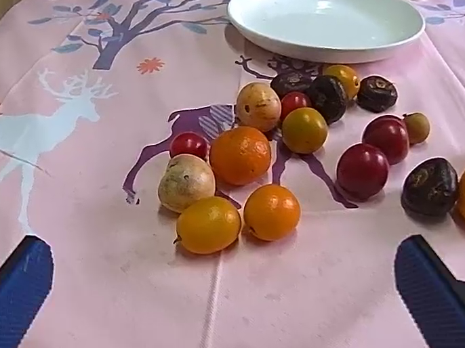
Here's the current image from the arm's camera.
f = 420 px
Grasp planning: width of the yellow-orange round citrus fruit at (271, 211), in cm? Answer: 3.7 cm.
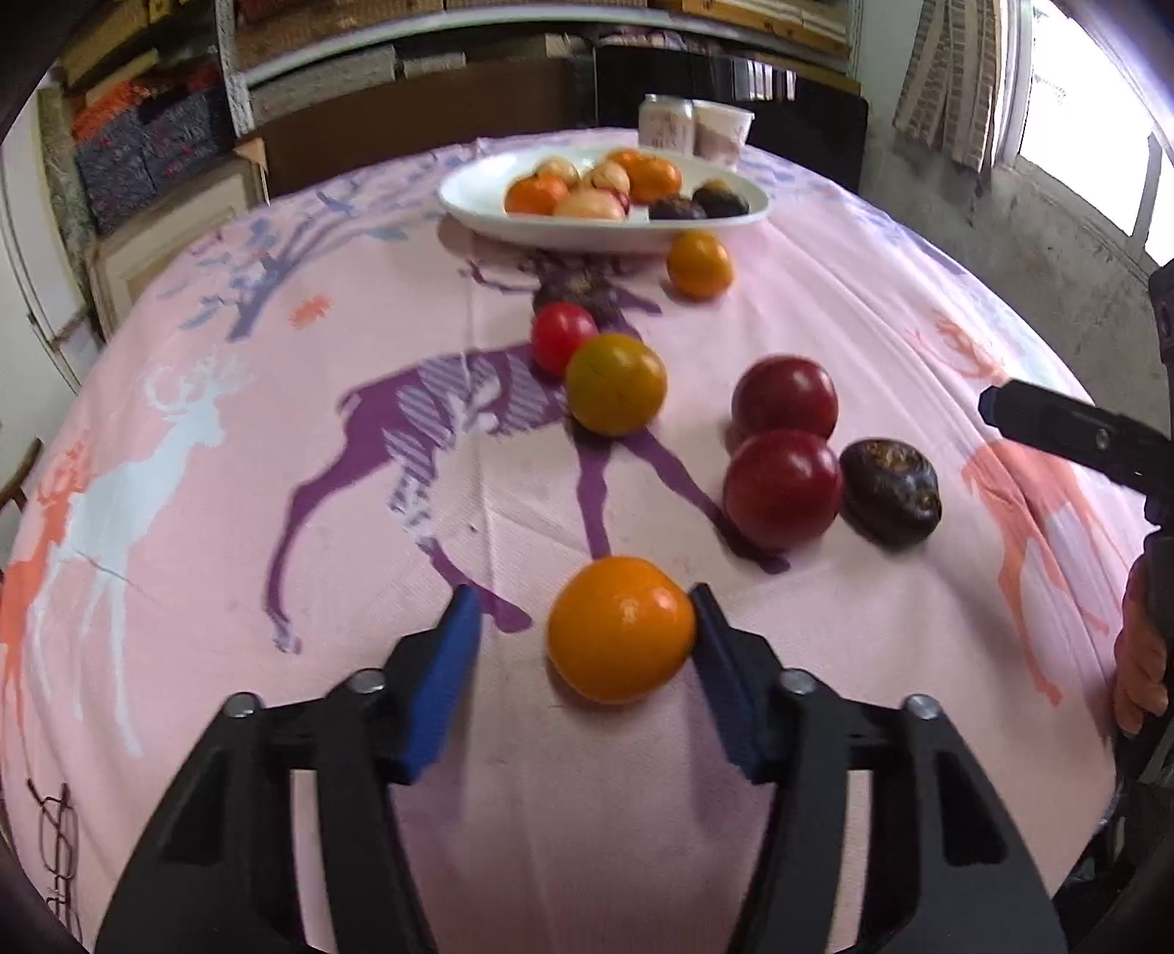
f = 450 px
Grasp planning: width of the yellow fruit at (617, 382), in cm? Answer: 3.5 cm.
